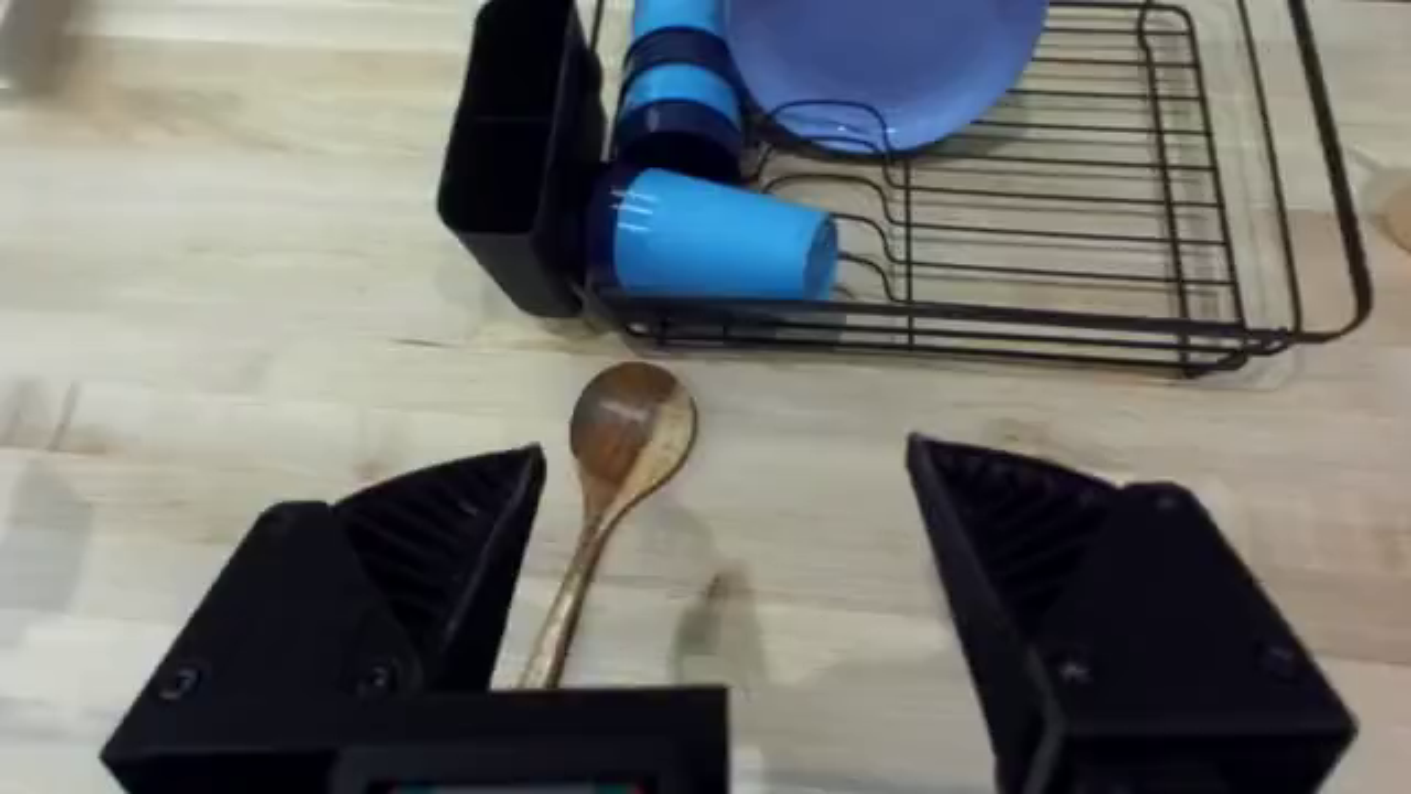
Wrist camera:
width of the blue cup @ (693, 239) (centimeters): 5.8
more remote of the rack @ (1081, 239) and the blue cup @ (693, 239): rack
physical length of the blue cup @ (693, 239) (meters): 0.128
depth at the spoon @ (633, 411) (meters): 0.462
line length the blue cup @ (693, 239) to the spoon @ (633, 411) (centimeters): 11.0
